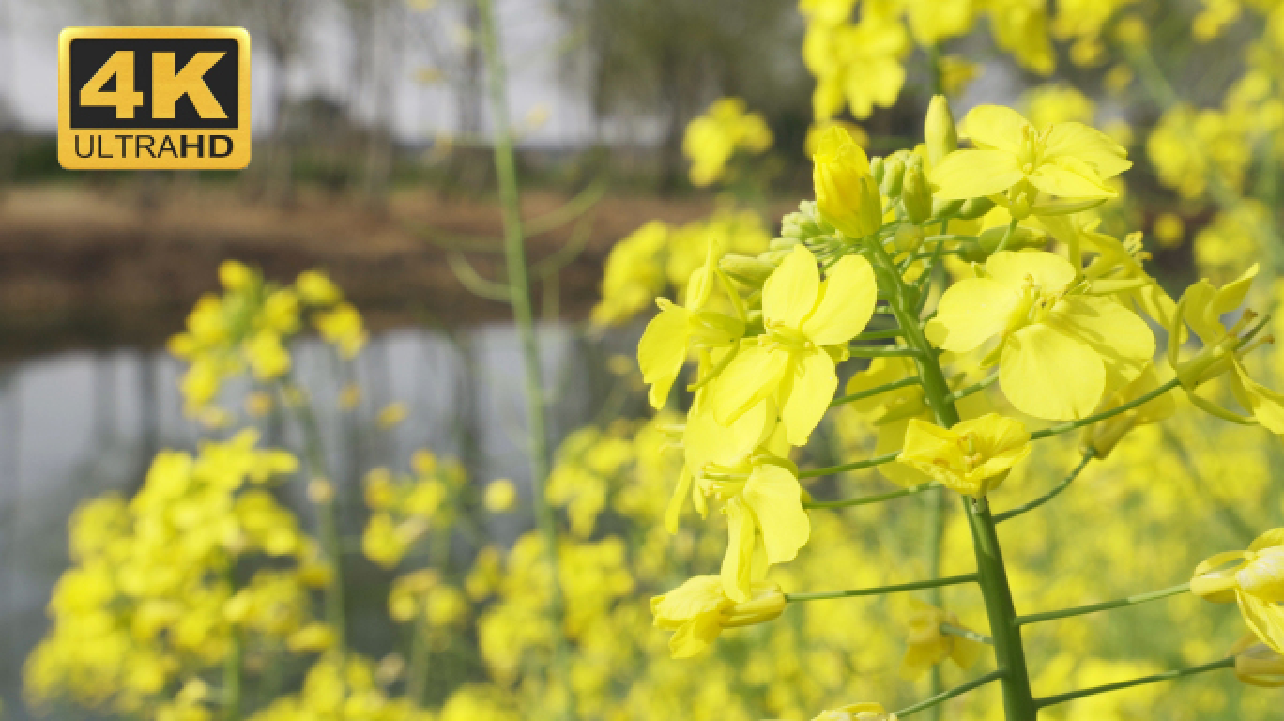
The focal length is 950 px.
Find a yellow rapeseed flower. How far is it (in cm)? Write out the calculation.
Position in the image: (1044, 335)
Endpoints: (947, 291), (1138, 374)
Apparent span = sqrt((1138 - 947)^2 + (374 - 291)^2) = 208 px
Real span: about 1.7 cm
Distance from the camera = focal length * real span / apparent span = 950 * 1.7 / 208 = 7.8 cm
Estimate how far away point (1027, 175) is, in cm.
8.2
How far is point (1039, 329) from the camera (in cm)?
7.7
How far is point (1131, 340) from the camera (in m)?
0.078
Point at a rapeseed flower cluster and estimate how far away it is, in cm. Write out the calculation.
Position in the image: (256, 335)
Endpoints: (183, 376), (340, 291)
Apparent span = sqrt((340 - 183)^2 + (376 - 291)^2) = 179 px
Real span: about 5.5 cm
Distance from the camera = focal length * real span / apparent span = 950 * 5.5 / 179 = 29.2 cm
